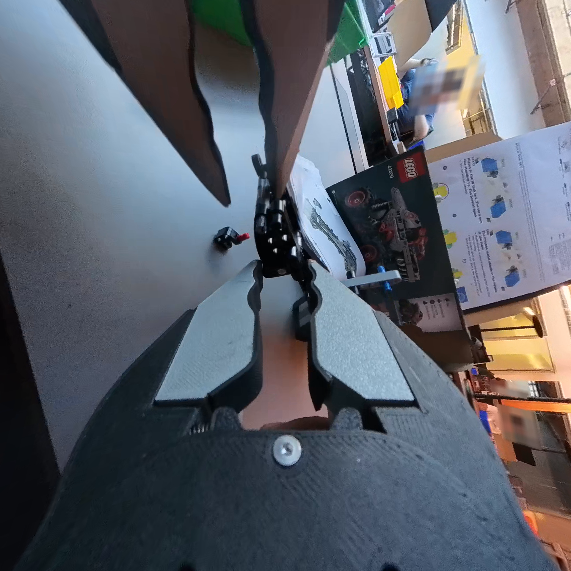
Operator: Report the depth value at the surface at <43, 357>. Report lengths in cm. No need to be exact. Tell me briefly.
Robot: The estimated depth of the surface at <43, 357> from the camera is 10 cm.
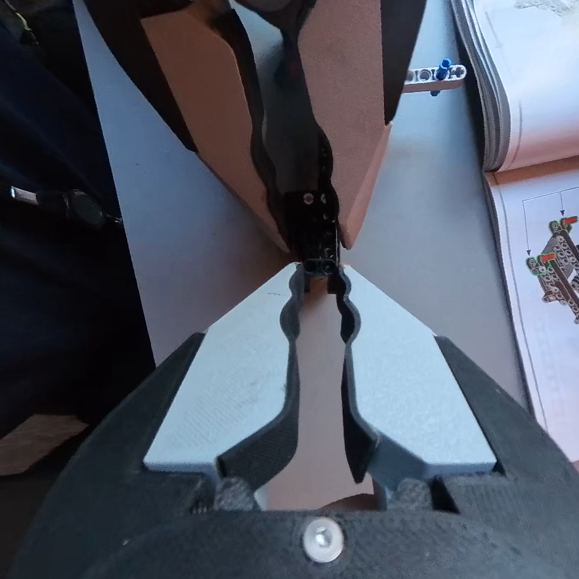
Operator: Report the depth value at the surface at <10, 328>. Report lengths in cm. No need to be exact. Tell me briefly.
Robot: The estimated depth of the surface at <10, 328> from the camera is 25 cm.
